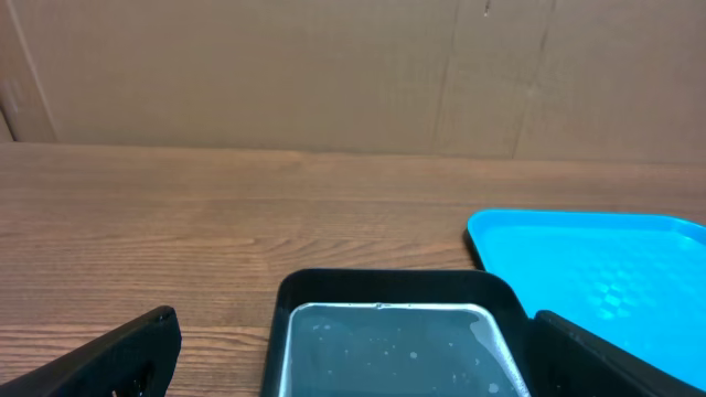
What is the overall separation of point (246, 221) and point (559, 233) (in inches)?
14.79

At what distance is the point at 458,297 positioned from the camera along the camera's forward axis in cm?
30.8

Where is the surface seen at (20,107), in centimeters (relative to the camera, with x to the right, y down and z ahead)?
(-55.0, -15.2, 58.4)

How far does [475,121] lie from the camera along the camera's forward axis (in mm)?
607

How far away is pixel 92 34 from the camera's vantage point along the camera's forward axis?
20.94 inches

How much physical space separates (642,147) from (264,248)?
67.7 centimetres

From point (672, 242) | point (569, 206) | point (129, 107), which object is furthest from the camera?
point (129, 107)

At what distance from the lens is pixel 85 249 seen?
36.6 cm

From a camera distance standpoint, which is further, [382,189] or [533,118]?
[533,118]

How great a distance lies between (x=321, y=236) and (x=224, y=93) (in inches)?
12.73

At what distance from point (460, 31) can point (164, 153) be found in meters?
0.502

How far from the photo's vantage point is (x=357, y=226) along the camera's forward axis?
426 millimetres

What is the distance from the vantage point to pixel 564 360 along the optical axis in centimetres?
8.0

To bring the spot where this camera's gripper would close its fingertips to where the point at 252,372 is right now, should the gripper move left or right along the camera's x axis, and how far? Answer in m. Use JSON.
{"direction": "left", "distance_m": 0.074}

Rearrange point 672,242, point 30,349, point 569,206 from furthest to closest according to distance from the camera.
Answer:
point 569,206
point 672,242
point 30,349

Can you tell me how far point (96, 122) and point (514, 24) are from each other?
0.691 meters

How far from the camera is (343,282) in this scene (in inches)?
11.83

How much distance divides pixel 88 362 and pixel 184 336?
0.247 meters

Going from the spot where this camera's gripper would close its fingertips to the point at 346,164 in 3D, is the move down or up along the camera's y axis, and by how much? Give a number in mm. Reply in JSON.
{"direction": "up", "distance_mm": 90}

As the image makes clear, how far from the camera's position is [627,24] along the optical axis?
0.534 m

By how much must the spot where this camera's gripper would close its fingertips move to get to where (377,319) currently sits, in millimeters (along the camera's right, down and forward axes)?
(20, 65, 201)

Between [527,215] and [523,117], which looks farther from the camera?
[523,117]

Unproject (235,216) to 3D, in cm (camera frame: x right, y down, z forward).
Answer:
(-14.4, 2.1, 43.3)

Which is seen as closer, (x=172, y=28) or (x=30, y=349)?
(x=30, y=349)

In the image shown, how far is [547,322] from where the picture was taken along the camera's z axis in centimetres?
8.7

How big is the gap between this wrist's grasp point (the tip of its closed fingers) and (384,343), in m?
0.199

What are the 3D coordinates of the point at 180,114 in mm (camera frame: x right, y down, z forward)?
(-290, -142, 593)
